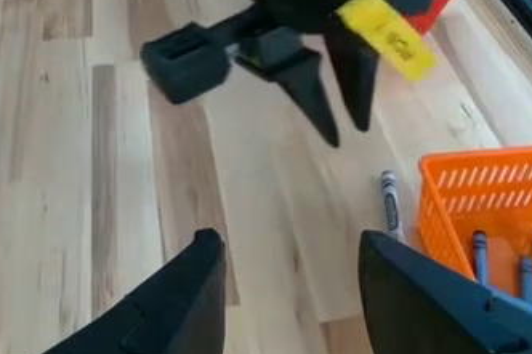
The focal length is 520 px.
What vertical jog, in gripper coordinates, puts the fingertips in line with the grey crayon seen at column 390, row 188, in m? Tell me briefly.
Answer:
Move 0.09 m down.
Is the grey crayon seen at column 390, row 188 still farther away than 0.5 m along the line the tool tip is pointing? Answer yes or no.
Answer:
No.
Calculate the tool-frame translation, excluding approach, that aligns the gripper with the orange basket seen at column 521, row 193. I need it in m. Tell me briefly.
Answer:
It's 0.17 m to the right and 0.09 m down.
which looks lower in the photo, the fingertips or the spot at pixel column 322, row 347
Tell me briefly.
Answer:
The spot at pixel column 322, row 347 is lower in the photo.
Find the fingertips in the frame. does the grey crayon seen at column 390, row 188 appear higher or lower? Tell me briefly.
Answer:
The grey crayon seen at column 390, row 188 is higher in the frame.
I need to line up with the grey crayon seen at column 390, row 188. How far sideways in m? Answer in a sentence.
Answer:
The sideways correction needed to align the end effector with the grey crayon seen at column 390, row 188 is 0.09 m to the right.
